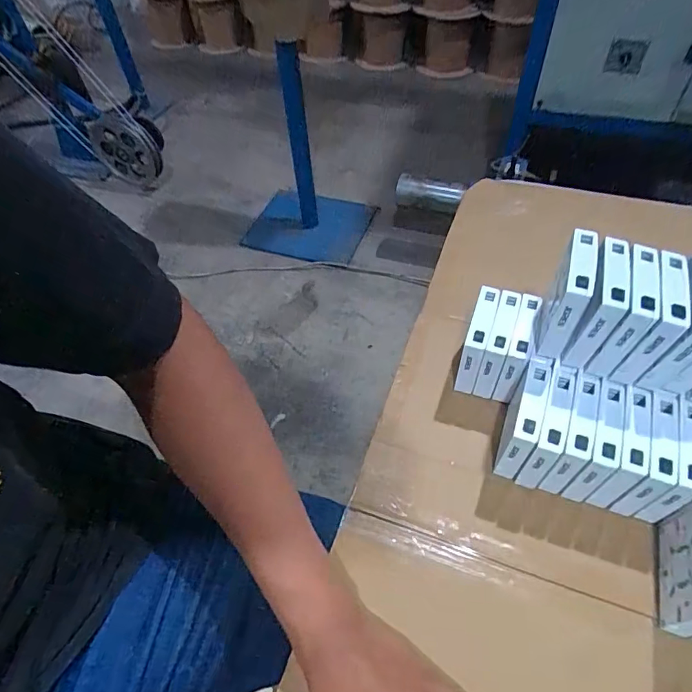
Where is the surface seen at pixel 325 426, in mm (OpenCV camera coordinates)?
(-59, 236, 1365)

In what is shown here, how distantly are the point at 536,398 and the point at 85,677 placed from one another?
1.372 ft

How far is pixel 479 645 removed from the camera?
0.40m

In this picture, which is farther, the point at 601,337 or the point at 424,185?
the point at 424,185

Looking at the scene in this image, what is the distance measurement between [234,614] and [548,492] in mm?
314

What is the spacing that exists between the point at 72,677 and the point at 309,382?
3.670 ft

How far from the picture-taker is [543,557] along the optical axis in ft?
1.39

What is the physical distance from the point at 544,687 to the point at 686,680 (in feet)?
0.35

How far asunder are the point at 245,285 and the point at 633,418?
1.37 m

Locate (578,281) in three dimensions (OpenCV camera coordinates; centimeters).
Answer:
(19.3, -5.4, 38.9)

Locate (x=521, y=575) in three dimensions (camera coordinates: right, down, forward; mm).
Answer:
(156, 205, 417)

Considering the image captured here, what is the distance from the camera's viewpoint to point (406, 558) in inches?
16.97

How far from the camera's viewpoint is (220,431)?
1.155 feet

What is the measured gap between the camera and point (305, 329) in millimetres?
1514

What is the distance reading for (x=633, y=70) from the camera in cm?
139.4

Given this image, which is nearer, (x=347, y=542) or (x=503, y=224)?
(x=347, y=542)

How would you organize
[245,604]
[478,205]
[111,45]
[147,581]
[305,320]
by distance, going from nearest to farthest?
[147,581]
[245,604]
[478,205]
[305,320]
[111,45]

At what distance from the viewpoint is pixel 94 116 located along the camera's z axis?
5.497 feet

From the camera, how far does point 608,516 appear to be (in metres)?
0.44

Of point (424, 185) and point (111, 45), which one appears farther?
point (111, 45)

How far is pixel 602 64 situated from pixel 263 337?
4.154 feet

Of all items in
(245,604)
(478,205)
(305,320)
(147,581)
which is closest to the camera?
(147,581)

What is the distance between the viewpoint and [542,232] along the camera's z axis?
0.77 metres
